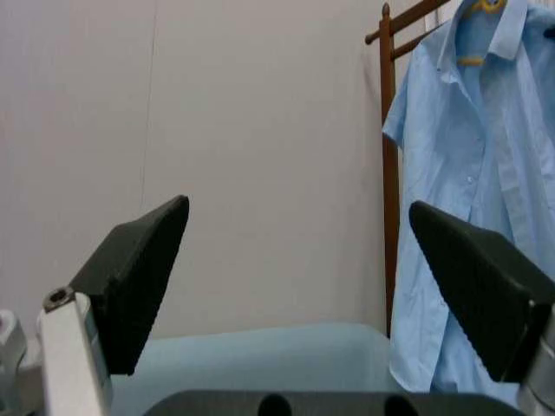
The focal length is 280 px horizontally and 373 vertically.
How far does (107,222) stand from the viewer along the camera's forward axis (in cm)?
56.7

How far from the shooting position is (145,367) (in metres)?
0.523

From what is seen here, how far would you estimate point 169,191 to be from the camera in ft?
2.119

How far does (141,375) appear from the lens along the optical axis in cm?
51.2

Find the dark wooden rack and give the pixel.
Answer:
(391, 182)

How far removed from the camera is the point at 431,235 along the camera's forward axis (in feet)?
0.377
